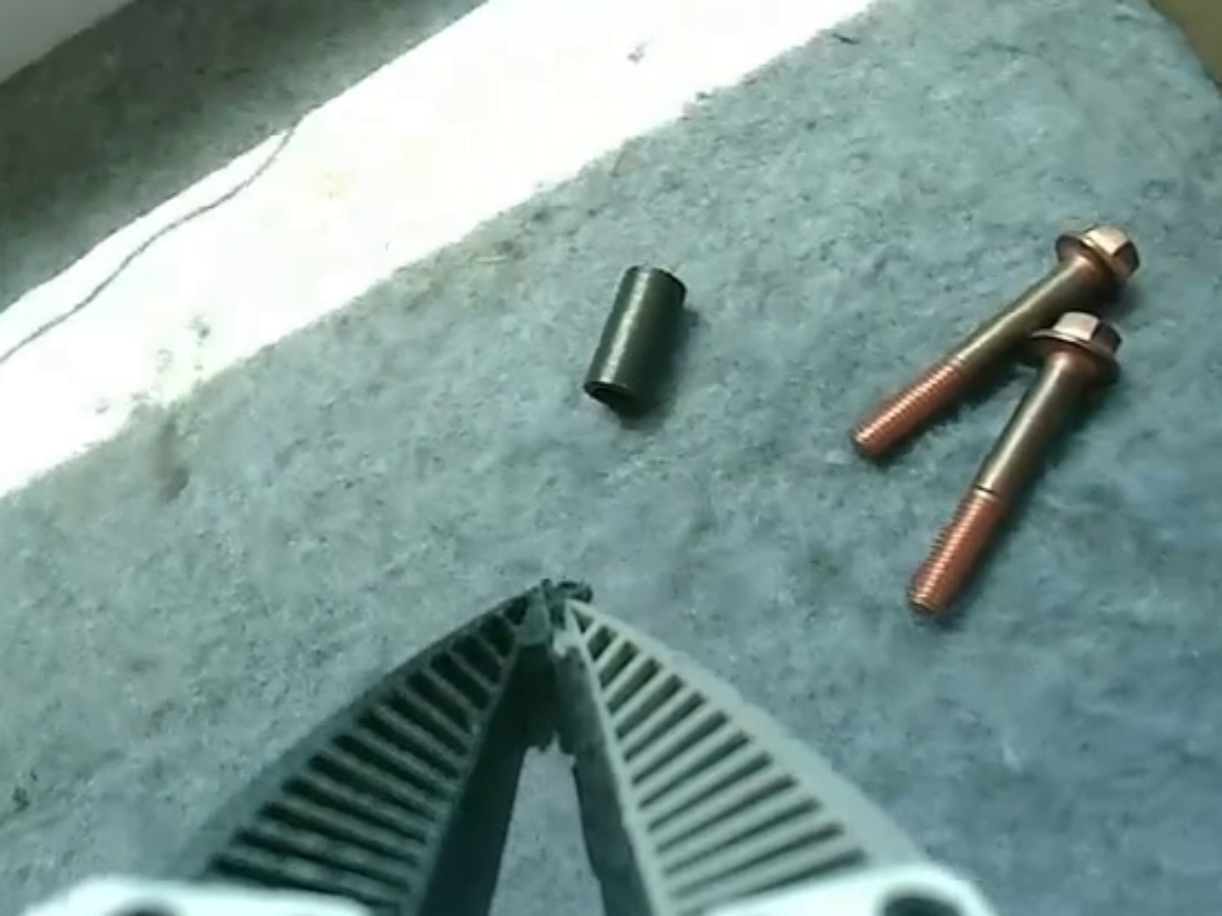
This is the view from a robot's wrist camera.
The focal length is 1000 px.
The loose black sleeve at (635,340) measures 1.8 cm across.
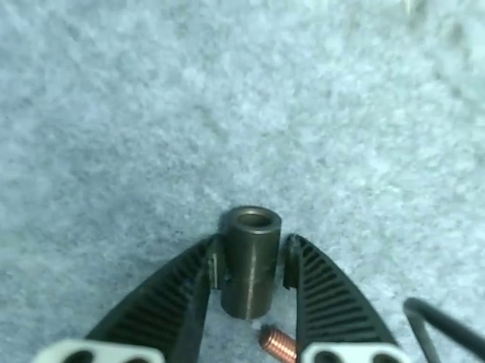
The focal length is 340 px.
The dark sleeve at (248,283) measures 1.7 cm across.
